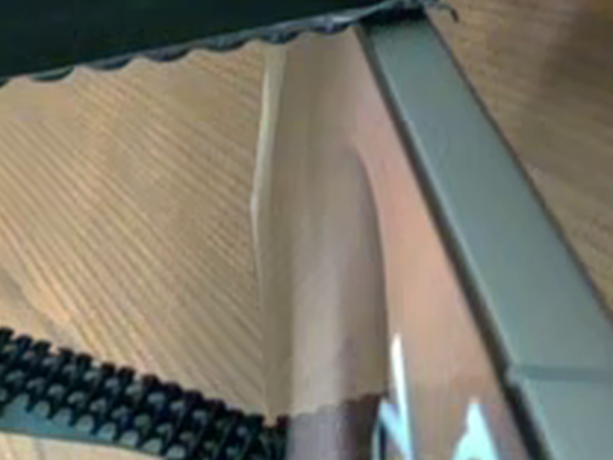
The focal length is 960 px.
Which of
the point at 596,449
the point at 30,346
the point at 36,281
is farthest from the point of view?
the point at 36,281

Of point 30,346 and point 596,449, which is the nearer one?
point 596,449

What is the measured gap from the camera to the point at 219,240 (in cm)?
33.2

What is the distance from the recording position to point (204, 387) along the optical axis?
12.96 inches

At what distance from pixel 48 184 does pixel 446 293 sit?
0.41 m

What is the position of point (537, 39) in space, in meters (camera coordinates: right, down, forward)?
(0.051, -0.044, 0.242)

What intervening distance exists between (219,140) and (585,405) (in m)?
0.29

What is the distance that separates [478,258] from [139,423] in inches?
3.92

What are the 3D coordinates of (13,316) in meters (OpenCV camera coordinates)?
(-0.149, 0.044, 0.470)

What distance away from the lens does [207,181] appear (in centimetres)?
34.4

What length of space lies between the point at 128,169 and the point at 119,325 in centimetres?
6.5

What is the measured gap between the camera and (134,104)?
1.294 ft

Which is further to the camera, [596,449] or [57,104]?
[57,104]

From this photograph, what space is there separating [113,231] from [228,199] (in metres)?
0.08

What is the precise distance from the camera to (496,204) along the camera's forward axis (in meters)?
0.07

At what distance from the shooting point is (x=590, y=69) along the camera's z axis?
230 millimetres

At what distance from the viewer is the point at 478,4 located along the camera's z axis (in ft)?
0.84

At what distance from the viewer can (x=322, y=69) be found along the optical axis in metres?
0.13

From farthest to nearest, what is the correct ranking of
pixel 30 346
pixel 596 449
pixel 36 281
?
pixel 36 281 → pixel 30 346 → pixel 596 449

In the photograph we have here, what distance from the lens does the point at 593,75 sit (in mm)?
230

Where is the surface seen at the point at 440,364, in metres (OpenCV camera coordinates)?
(0.009, 0.010, 0.072)
